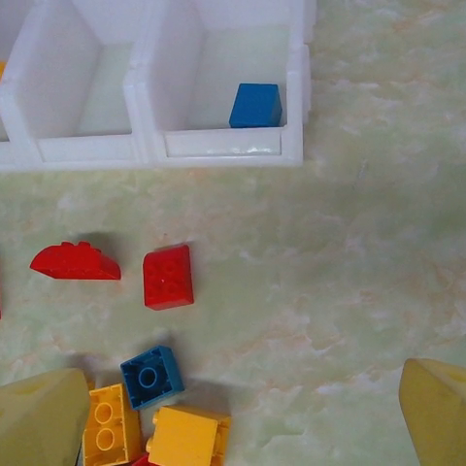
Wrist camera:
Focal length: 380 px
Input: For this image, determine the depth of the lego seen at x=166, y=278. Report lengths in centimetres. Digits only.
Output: 27.8
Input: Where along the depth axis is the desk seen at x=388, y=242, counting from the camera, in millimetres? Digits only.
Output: 268
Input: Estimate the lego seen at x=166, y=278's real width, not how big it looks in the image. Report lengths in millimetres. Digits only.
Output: 36
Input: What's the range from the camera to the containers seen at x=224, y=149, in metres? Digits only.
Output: 0.285
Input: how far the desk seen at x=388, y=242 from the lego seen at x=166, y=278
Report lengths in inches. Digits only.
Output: 6.4
